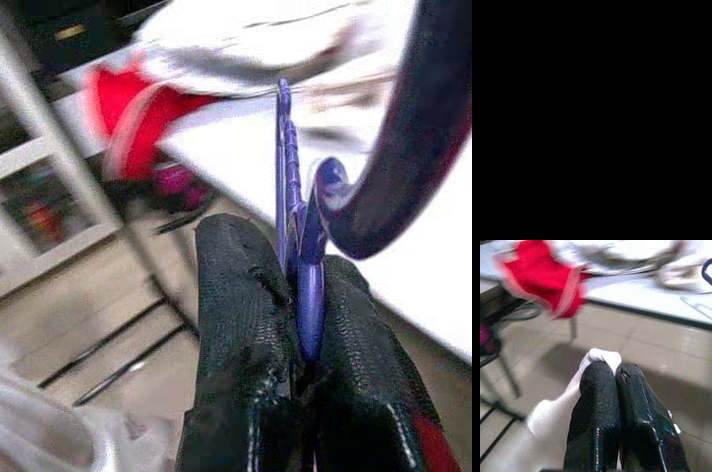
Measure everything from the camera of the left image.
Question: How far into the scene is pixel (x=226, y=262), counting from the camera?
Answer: 7.2 centimetres

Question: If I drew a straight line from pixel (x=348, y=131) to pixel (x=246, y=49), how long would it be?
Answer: 16.0 centimetres

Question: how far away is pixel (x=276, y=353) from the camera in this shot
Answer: 5.6 centimetres

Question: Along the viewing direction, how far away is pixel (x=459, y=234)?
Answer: 18.5 centimetres

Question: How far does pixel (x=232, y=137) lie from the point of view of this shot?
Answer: 34.1 centimetres

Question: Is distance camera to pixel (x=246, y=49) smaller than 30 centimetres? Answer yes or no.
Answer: No

